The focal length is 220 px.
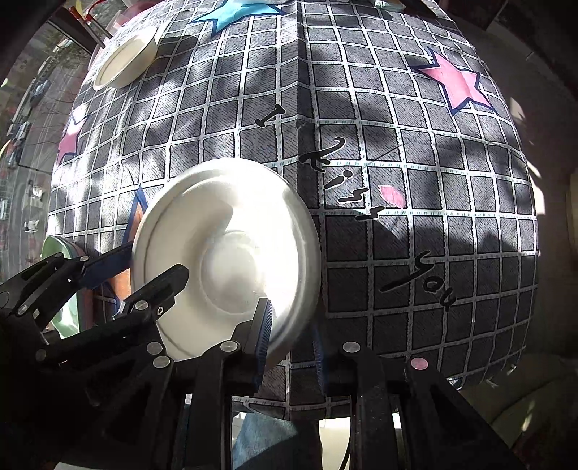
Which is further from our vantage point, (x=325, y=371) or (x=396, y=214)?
(x=396, y=214)

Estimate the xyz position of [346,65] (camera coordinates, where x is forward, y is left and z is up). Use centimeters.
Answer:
(19.1, -6.9, 21.2)

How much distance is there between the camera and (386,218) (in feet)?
0.621

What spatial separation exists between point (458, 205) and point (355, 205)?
118 millimetres

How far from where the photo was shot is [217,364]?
6.5cm

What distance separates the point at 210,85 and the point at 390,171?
22.9 cm

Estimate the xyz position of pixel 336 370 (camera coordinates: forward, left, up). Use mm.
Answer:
(69, -17, -44)

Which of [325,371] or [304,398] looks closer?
[325,371]

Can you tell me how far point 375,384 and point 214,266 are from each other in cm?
13.9

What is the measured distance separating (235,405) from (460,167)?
0.355m

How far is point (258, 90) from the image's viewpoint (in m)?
0.202

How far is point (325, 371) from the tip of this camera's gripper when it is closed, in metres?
0.062

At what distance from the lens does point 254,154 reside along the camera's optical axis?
0.201 m

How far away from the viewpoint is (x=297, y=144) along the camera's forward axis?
7.34 inches

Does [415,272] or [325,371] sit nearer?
[325,371]

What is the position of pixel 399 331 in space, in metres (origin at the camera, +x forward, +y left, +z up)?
(0.186, -0.107, -0.082)

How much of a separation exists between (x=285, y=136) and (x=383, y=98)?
120 mm

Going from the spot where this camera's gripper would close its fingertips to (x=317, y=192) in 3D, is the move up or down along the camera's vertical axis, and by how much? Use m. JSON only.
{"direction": "up", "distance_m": 0.084}

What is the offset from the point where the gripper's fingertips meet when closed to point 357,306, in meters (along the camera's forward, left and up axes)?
(0.062, -0.062, -0.018)

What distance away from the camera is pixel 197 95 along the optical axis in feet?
0.692

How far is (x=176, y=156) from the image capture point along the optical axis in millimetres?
211

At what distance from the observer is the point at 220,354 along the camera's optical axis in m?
0.070

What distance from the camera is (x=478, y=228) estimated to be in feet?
0.579

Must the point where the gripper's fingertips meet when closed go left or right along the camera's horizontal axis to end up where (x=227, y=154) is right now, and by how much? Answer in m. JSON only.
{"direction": "left", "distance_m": 0.061}

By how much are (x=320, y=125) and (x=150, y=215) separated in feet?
0.571
